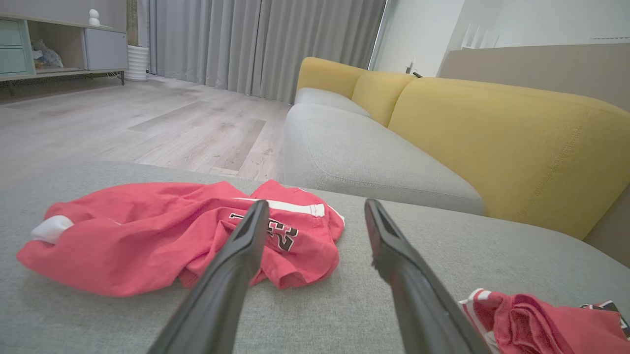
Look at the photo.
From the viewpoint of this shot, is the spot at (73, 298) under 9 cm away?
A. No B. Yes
A
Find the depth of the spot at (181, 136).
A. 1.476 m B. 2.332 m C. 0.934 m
A
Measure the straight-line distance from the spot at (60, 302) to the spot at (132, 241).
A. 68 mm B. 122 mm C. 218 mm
A
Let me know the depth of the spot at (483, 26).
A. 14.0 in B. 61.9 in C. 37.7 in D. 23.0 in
B
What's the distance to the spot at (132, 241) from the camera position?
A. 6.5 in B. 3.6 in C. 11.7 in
A
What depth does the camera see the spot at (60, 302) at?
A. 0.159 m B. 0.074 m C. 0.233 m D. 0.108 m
A
